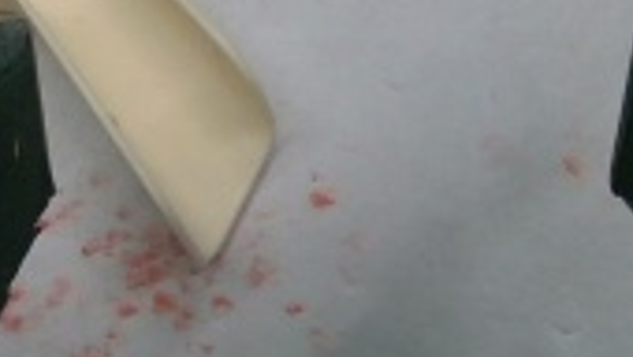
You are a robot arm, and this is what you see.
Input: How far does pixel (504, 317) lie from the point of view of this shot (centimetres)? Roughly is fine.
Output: Roughly 14cm from the viewpoint.
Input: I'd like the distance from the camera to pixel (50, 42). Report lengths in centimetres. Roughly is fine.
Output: The depth is 17cm.
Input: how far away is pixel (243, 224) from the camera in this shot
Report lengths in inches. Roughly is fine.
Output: The camera is 6in from pixel (243, 224).
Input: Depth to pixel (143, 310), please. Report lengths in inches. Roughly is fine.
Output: The depth is 6in.
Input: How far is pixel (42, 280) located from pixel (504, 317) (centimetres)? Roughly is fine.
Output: roughly 8cm
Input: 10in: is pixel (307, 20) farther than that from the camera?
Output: no
